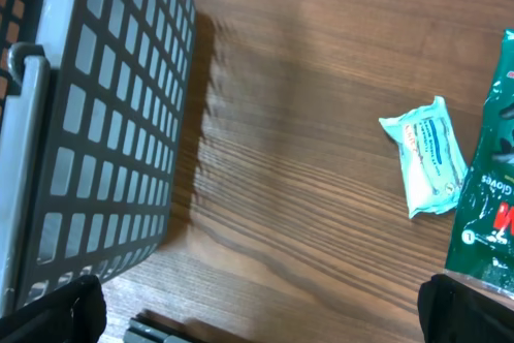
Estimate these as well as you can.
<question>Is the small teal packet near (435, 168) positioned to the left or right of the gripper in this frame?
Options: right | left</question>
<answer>right</answer>
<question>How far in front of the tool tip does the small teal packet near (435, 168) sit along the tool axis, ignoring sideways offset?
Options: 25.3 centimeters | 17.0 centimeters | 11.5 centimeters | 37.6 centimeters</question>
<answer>25.3 centimeters</answer>
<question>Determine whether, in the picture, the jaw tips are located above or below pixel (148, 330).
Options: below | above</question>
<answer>above</answer>
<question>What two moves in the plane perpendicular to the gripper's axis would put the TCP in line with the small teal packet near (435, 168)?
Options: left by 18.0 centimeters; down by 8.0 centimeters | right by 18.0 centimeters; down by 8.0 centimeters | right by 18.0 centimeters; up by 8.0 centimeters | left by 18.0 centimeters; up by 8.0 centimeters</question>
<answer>right by 18.0 centimeters; down by 8.0 centimeters</answer>
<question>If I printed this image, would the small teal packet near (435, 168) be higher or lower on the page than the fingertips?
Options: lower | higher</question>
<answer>higher</answer>
